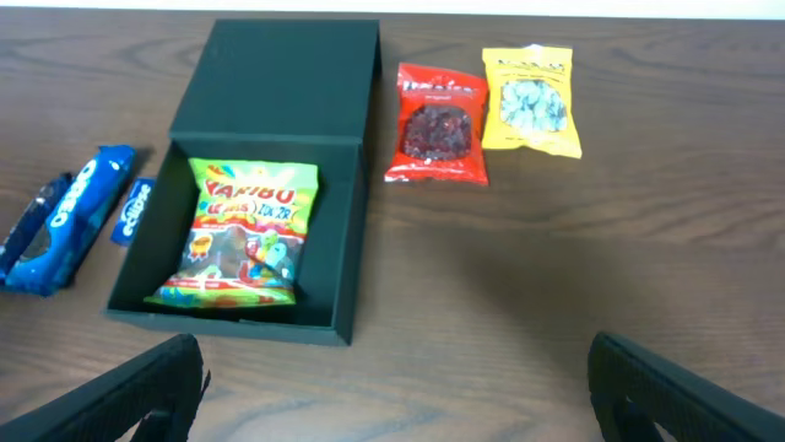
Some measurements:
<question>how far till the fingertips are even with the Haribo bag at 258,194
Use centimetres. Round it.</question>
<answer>32 centimetres.</answer>
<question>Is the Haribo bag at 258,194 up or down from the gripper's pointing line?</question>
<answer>Down.</answer>
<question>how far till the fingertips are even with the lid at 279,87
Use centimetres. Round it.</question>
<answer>37 centimetres.</answer>
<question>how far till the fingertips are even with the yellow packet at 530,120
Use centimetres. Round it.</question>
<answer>39 centimetres.</answer>
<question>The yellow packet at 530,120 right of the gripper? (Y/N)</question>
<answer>Y.</answer>
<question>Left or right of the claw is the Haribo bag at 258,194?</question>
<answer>Left.</answer>
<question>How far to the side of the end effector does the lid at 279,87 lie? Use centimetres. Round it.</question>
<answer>12 centimetres left.</answer>
